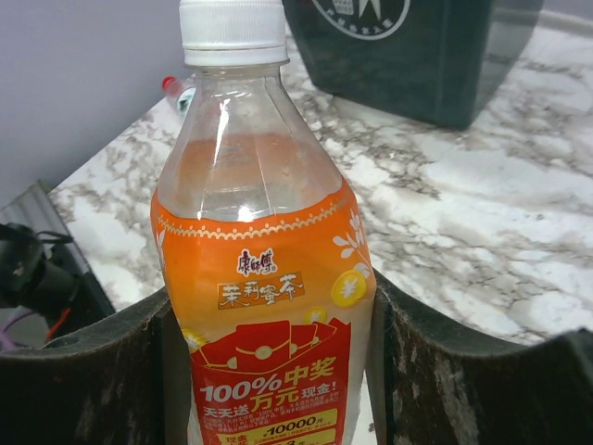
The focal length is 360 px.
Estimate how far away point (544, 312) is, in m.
0.337
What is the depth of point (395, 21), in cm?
37.2
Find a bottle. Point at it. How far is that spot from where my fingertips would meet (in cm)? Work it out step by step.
Where the fingertips would meet: at (285, 272), depth ≈ 14.9 cm
Bottle: at (271, 283), depth ≈ 9.1 cm
Forward = object depth - fingertip depth = 9.1 - 14.9 = -5.8 cm
Right of the fingertips ≈ -0.1 cm
Down from the fingertips ≈ -0.5 cm
Straight-line distance = √(forward² + right² + down²) = √((-5.8)² + (-0.1)² + (-0.5)²) = 5.8 cm
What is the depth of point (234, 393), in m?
0.094
